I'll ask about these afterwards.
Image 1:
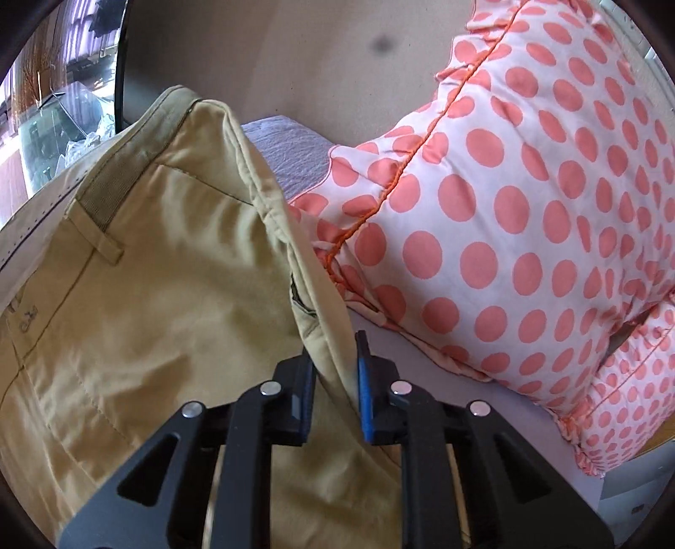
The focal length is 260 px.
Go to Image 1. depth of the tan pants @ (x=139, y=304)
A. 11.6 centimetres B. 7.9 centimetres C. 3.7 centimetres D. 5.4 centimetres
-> A.
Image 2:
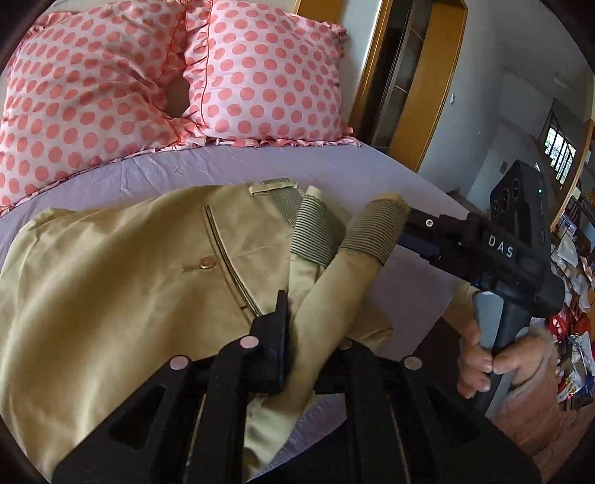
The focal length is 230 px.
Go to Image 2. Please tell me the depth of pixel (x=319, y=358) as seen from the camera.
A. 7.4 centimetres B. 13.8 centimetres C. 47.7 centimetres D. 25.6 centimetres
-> A.
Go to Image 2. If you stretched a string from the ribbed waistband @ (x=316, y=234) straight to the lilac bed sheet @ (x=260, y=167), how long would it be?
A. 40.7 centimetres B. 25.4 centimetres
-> B.
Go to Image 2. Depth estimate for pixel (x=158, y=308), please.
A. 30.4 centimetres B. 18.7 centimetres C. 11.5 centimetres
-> C.
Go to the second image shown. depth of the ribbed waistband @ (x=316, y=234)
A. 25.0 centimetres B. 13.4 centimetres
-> B.
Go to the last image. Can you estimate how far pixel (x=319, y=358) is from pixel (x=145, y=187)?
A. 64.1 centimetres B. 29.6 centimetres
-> B.
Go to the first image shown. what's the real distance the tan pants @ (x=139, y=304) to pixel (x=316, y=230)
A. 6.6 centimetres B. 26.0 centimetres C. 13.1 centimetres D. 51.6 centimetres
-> C.
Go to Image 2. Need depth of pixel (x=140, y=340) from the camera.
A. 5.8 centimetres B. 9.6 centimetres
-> B.
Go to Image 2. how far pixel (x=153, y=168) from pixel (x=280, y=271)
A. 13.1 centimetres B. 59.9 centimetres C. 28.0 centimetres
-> C.
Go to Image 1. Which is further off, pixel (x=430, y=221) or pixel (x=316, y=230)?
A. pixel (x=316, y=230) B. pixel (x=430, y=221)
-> A.
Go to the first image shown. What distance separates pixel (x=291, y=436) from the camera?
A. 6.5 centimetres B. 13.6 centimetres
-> A.
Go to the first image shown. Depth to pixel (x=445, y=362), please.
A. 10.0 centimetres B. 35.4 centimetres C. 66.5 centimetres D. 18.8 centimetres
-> D.
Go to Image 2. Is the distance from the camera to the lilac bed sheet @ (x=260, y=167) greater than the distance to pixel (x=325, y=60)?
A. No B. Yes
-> A.
